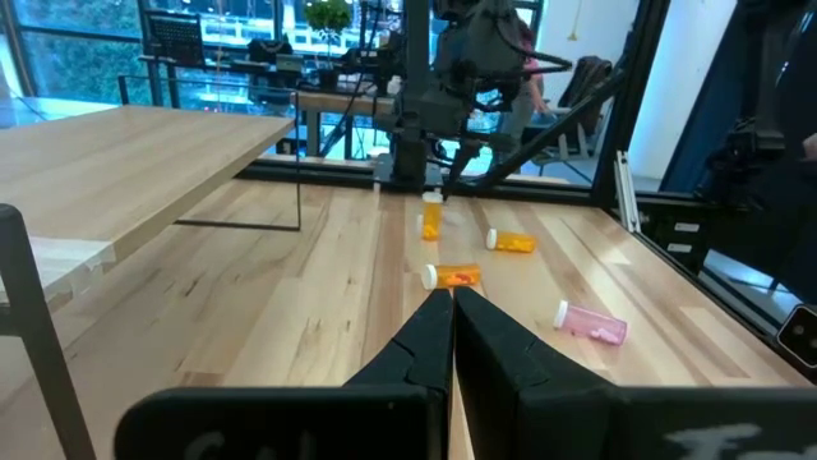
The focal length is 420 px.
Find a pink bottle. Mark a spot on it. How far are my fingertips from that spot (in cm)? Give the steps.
Where the fingertips would meet: at (451, 306), depth ≈ 11.0 cm
Pink bottle: at (577, 320), depth ≈ 40.3 cm
Forward = object depth − fingertip depth = 40.3 − 11.0 = 29.3 cm
Right of the fingertips ≈ 15.1 cm
Down from the fingertips ≈ 6.5 cm
Total distance = √(forward² + right² + down²) = √(29.3² + 15.1² + 6.5²) = 33.6 cm
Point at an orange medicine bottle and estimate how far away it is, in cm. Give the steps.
Location: (429, 219)
Edge pixels: (430, 192), (430, 240)
Apparent size = 240 − 192 = 48 px
True size ≈ 6.7 cm
Depth = focal length × true size ÷ apparent size = 420 × 6.7 ÷ 48 = 58.6 cm
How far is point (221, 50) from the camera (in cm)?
407.3
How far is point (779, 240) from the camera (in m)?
2.49
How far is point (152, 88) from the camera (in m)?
4.17
